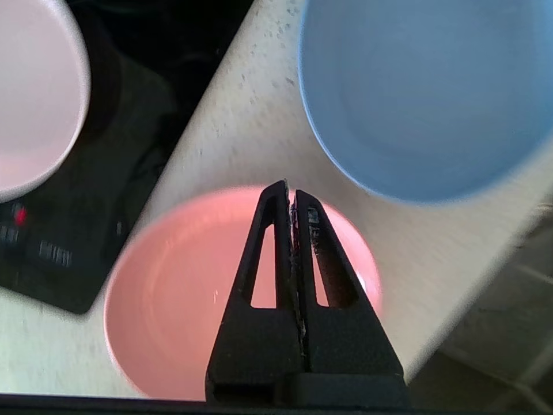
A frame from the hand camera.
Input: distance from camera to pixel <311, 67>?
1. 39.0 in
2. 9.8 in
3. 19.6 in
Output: 2
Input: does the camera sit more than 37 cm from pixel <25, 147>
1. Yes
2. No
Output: 2
